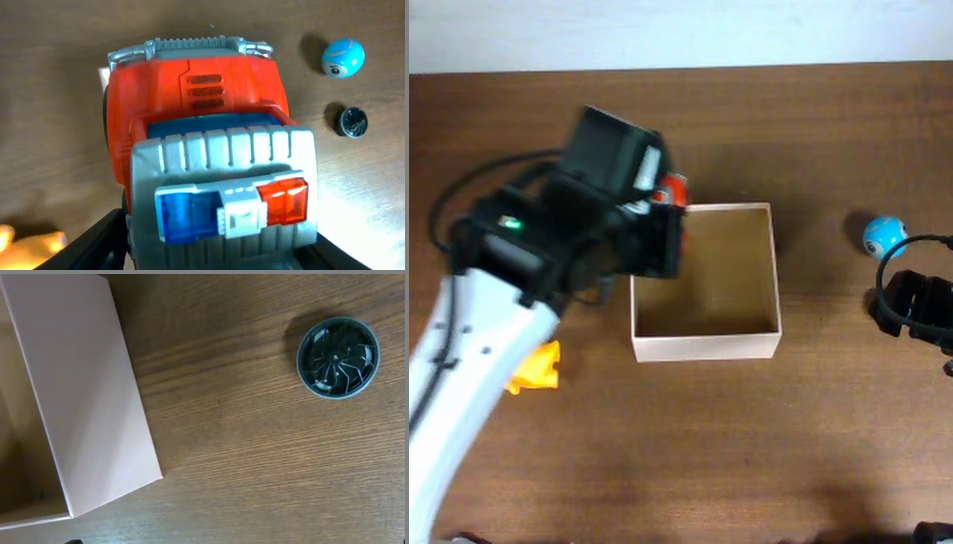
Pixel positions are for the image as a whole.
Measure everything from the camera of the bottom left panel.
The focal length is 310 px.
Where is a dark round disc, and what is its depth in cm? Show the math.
Location: (338, 357)
Endpoints: (296, 358), (379, 358)
Size in the image = 379 - 296 = 83 px
Real size ≈ 5.2 cm
Depth = focal length × real size / size in the image = 310 × 5.2 / 83 = 19.4 cm
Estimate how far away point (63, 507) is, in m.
0.235
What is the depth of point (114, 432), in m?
0.245
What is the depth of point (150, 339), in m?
0.274
